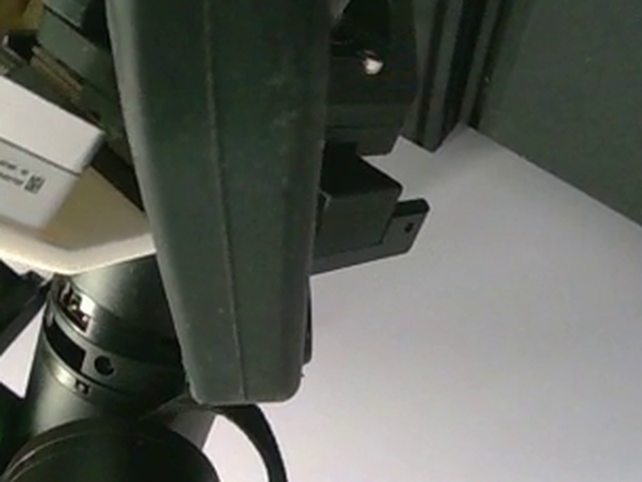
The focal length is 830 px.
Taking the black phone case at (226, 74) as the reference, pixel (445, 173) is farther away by 670 mm.
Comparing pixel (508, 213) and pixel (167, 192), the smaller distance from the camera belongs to pixel (167, 192).
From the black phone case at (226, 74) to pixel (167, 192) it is 12 mm.
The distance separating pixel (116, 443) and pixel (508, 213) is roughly 561 mm.
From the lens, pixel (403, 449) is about 647 mm away.
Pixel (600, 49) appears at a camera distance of 511 mm.
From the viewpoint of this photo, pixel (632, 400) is 652 mm away.
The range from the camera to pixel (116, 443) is 196 mm.
